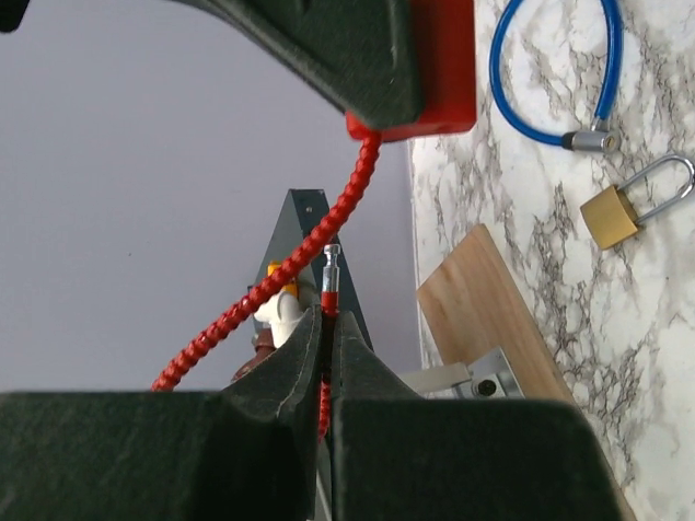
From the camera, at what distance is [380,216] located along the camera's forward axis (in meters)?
0.821

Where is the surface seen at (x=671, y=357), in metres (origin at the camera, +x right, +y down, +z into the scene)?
(0.323, 0.096, 0.419)

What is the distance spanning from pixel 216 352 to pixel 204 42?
0.503 m

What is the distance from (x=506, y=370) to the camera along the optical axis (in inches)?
24.00

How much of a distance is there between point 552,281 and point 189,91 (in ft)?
1.992

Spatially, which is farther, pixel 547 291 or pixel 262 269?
pixel 262 269

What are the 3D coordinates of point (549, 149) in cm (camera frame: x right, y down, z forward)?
(25.2, -13.8, 53.0)

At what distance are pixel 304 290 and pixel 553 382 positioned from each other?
0.342 meters

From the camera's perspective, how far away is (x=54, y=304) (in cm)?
61.3

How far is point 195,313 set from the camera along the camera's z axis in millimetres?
689

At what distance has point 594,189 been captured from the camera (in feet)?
1.576

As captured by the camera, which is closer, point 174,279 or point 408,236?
point 174,279

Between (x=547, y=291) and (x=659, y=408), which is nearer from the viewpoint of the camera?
(x=659, y=408)

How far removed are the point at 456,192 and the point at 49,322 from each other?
645 millimetres

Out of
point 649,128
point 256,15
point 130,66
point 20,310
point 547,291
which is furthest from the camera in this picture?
point 130,66

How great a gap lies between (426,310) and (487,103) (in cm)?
36.9

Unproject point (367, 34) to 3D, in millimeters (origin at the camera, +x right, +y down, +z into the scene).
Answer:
(5, -52, 98)

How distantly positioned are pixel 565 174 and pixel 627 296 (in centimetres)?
15.8

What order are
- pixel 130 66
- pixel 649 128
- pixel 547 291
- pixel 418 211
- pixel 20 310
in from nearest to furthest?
pixel 649 128 → pixel 547 291 → pixel 20 310 → pixel 130 66 → pixel 418 211

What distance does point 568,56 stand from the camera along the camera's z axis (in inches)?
19.51

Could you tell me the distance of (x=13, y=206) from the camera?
595 millimetres

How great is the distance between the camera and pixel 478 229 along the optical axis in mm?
648

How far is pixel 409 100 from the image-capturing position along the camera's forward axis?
0.324 ft
